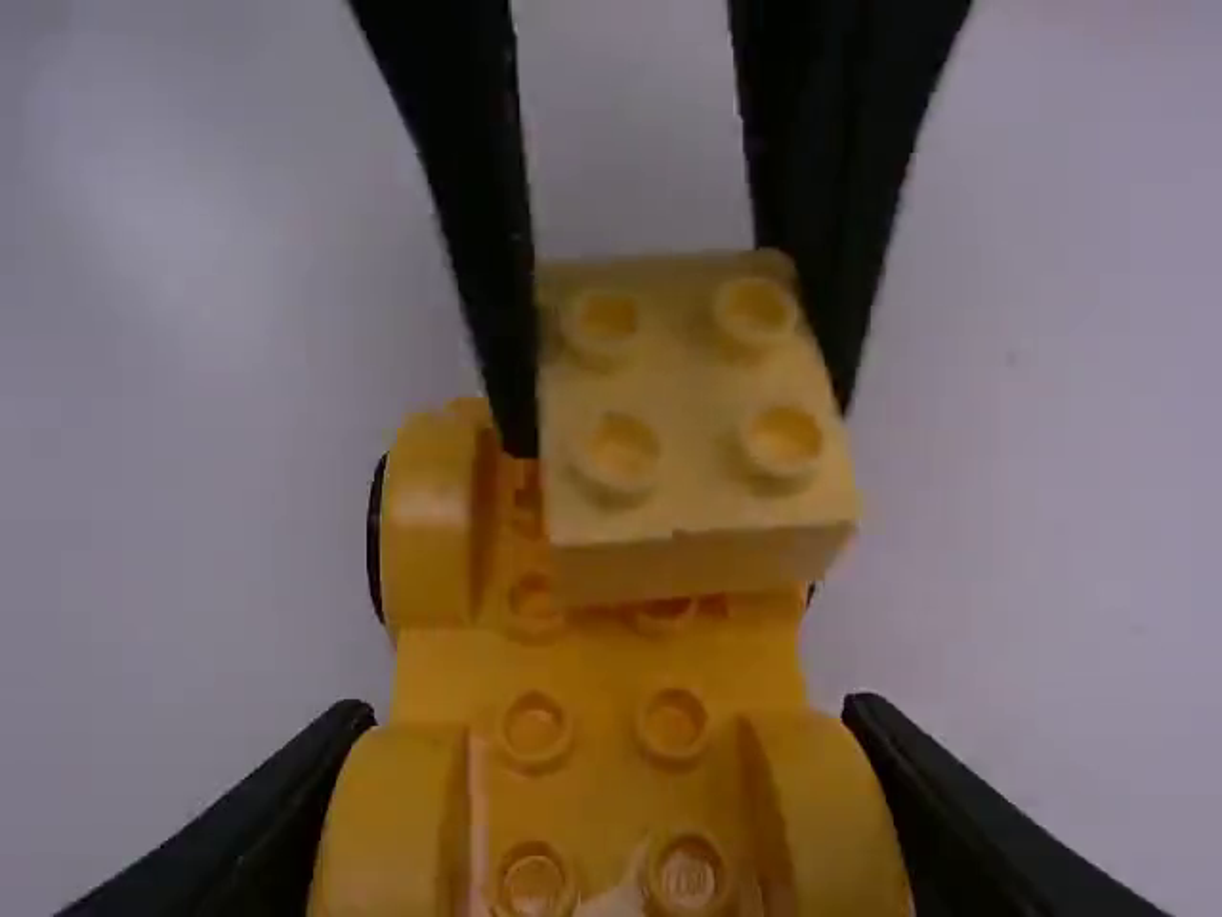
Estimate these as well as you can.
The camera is 0.11 metres above the table.
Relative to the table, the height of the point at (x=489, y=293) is 0.06 metres.
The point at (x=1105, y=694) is 0.00 metres above the table.
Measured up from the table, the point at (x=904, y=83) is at 0.08 metres.
